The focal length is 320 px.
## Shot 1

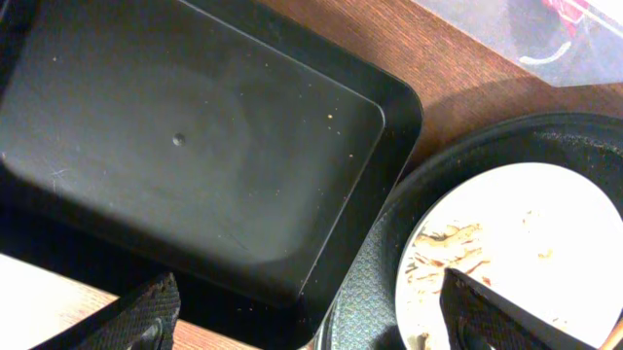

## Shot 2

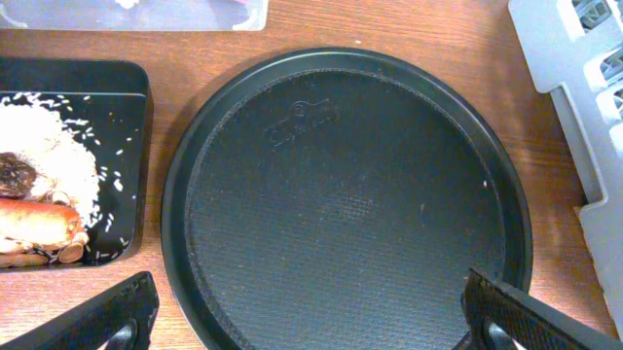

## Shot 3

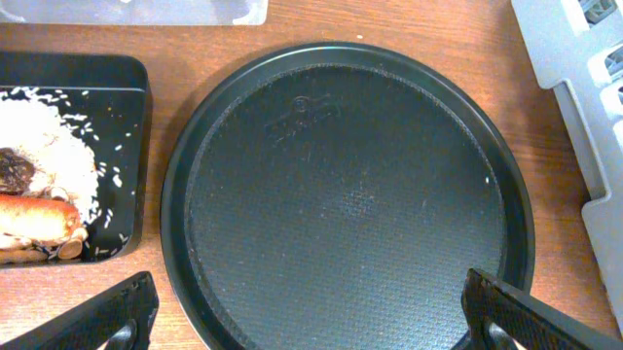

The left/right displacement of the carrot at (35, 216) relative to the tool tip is 0.221 meters to the left.
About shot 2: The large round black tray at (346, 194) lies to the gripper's right.
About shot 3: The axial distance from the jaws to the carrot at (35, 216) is 0.139 meters.
